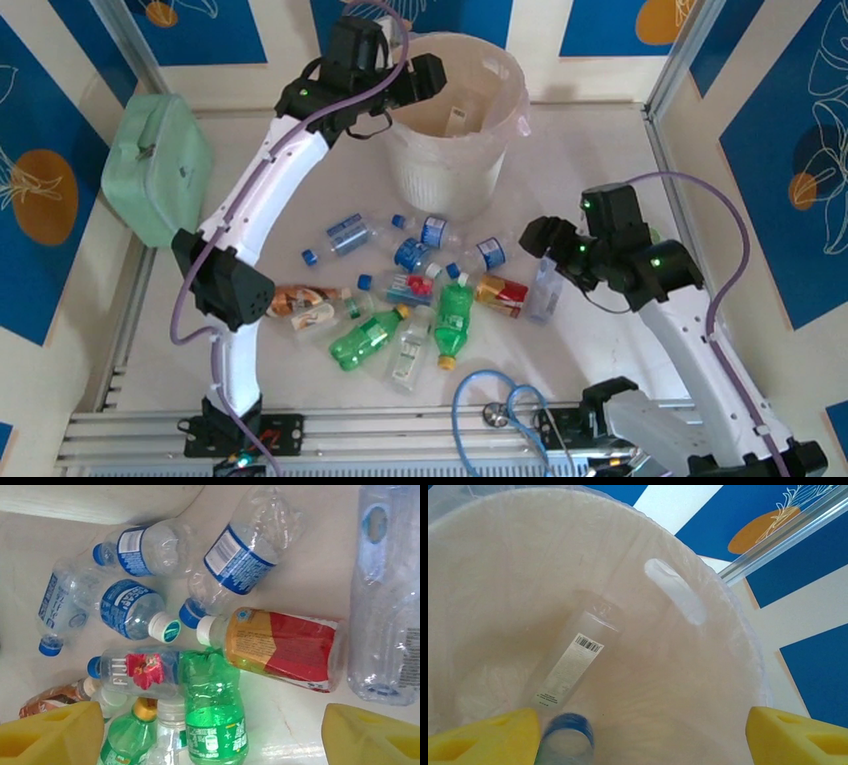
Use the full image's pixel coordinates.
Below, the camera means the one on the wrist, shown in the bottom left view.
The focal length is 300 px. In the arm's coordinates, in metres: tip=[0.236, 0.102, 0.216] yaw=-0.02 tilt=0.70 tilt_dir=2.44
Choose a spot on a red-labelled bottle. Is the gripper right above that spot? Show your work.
Red-labelled bottle: at (287, 649)
Spot straight below the gripper: (325, 648)
Gap right in the image ≈ -0.028 m
Gap up in the image ≈ -0.004 m
Image right, in the arm's axes = (cos(yaw), sin(yaw)) = (cos(-0.02), sin(-0.02)) = (1.000, -0.020)
Image up, in the arm's axes = (-sin(yaw), cos(yaw)) = (0.020, 1.000)
Move = gap right × image right + gap up × image up = -0.028 × (1.000, -0.020) + (-0.004) × (0.020, 1.000) = (-0.028, -0.003) m
Goal = tip + move = (0.236, 0.102) + (-0.028, -0.003) = (0.208, 0.099) m
Distance to move = √((-0.028)² + (-0.003)²) = 0.028 m
Lined up (within 0.02 m)? 0.028 ≥ 0.02, so no
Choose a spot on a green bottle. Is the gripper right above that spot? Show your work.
Green bottle: at (214, 720)
Spot straight below the gripper: (325, 648)
Gap right in the image ≈ -0.097 m
Gap up in the image ≈ -0.078 m
Image right, in the arm's axes = (cos(yaw), sin(yaw)) = (cos(-0.02), sin(-0.02)) = (1.000, -0.020)
Image up, in the arm's axes = (-sin(yaw), cos(yaw)) = (0.020, 1.000)
Move = gap right × image right + gap up × image up = -0.097 × (1.000, -0.020) + (-0.078) × (0.020, 1.000) = (-0.099, -0.076) m
Goal = tip + move = (0.236, 0.102) + (-0.099, -0.076) = (0.137, 0.026) m
Distance to move = √((-0.099)² + (-0.076)²) = 0.125 m
Lined up (within 0.02 m)? 0.125 ≥ 0.02, so no
